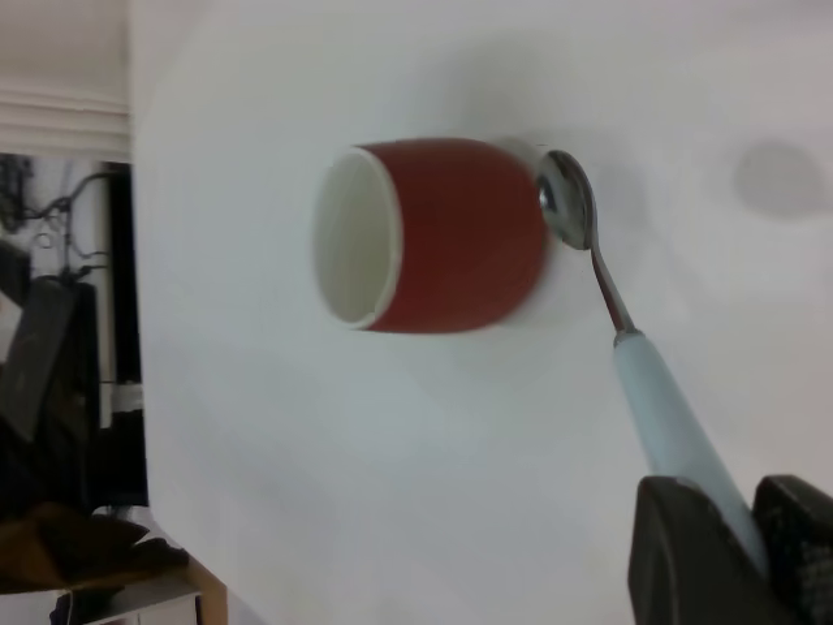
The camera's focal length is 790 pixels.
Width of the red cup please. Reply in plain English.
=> About 10.4 cm, judging by the image.
